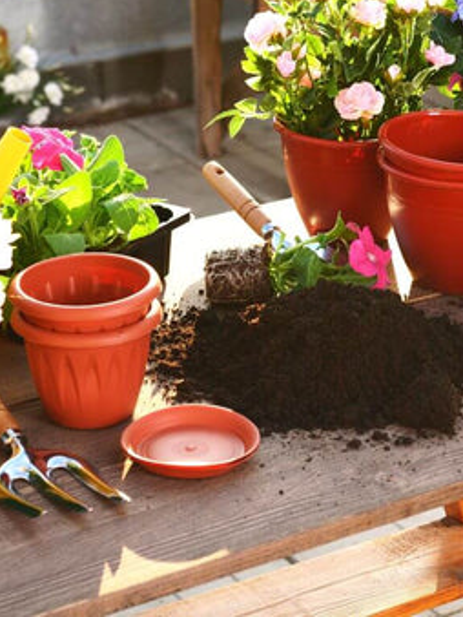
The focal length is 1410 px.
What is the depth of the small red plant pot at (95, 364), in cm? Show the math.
Endpoints: (10, 321), (161, 321)
Real size: about 15.5 cm
Size in the image = 161 - 10 = 151 px
Depth = focal length * real size / size in the image = 1410 * 15.5 / 151 = 144.7 cm
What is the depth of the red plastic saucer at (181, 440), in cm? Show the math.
Endpoints: (121, 440), (260, 440)
Real size: about 14.3 cm
Size in the image = 260 - 121 = 139 px
Depth = focal length * real size / size in the image = 1410 * 14.3 / 139 = 145.1 cm
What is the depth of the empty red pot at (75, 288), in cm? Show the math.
Endpoints: (8, 293), (162, 293)
Real size: about 16.4 cm
Size in the image = 162 - 8 = 154 px
Depth = focal length * real size / size in the image = 1410 * 16.4 / 154 = 150.2 cm
